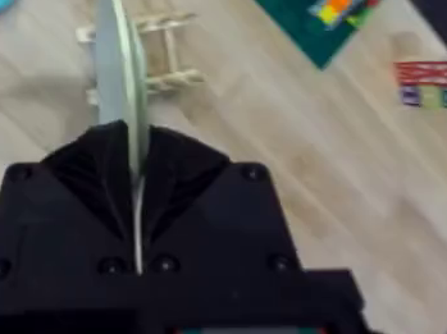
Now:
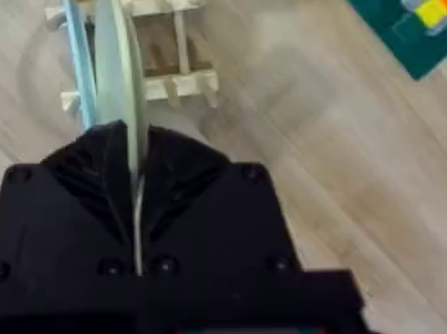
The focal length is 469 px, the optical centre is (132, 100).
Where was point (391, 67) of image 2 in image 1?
[305, 62]
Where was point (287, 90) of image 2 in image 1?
[242, 82]
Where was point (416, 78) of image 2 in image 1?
[321, 69]
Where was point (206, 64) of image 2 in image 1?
[188, 66]
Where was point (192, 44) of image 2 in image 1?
[178, 52]
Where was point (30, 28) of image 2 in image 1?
[61, 46]
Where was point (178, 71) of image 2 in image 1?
[169, 71]
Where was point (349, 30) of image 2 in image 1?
[276, 38]
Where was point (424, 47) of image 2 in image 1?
[322, 46]
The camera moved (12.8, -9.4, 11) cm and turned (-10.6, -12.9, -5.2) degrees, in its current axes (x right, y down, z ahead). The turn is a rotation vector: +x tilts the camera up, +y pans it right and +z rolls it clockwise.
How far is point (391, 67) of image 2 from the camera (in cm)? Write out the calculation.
In image 1: (305, 62)
Lens distortion: small
Without the rotation = (305, 62) rotated by (10.6, 12.9, 5.2) degrees = (454, -14)
Parallax in y = -14 − 67 = -81 px
Pixels from centre = -14 − 100 = -114 px
Depth = (focal length × move down − pixels from centre × move ahead) / parallax = (469 × (-9.4) − (-114) × 11) / (-81) = (-4408.6 − (-1254)) / (-81) = -3154.6 / (-81) = 38.9 cm
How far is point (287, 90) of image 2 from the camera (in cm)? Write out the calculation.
In image 1: (242, 82)
Lens distortion: small
Without the rotation = (242, 82) rotated by (10.6, 12.9, 5.2) degrees = (372, 4)
Parallax in y = 4 − 90 = -86 px
Pixels from centre = 4 − 100 = -96 px
Depth = (focal length × move down − pixels from centre × move ahead) / parallax = (469 × (-9.4) − (-96) × 11) / (-86) = (-4408.6 − (-1056)) / (-86) = -3352.6 / (-86) = 39.0 cm
